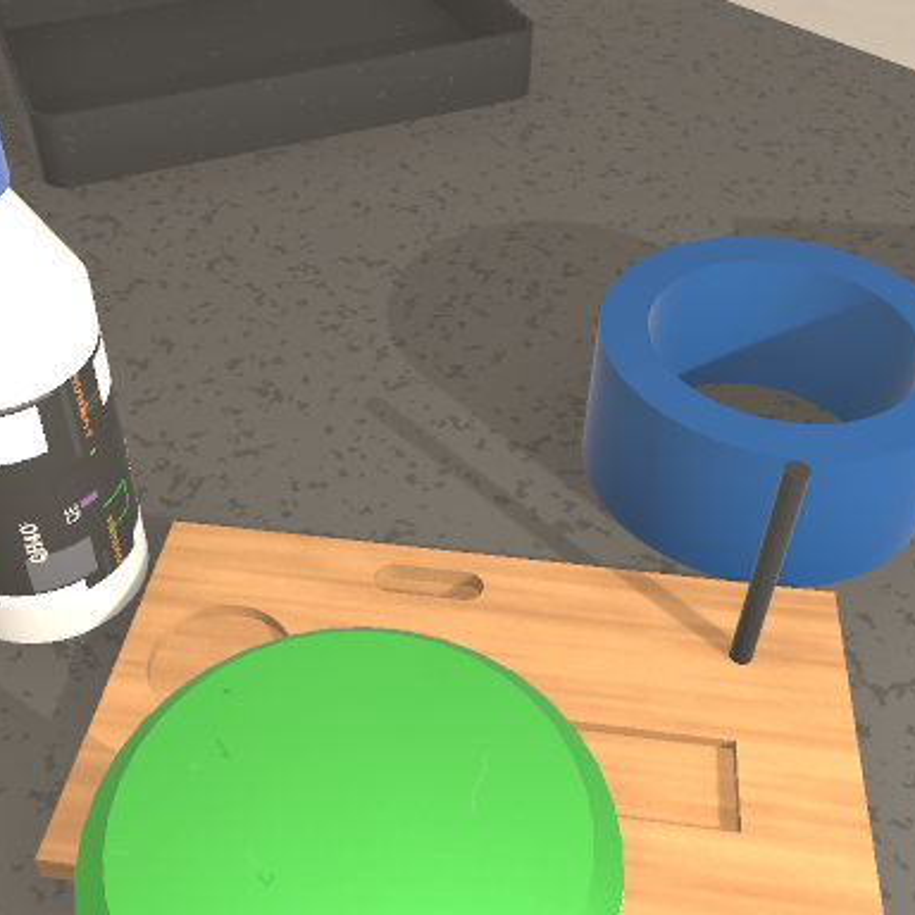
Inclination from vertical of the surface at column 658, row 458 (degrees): 0
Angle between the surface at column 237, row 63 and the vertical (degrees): 90
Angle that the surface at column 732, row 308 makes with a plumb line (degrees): 0
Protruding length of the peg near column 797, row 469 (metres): 0.065
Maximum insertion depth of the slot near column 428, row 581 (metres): 0.006
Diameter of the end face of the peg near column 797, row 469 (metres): 0.006
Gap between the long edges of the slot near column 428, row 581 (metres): 0.010
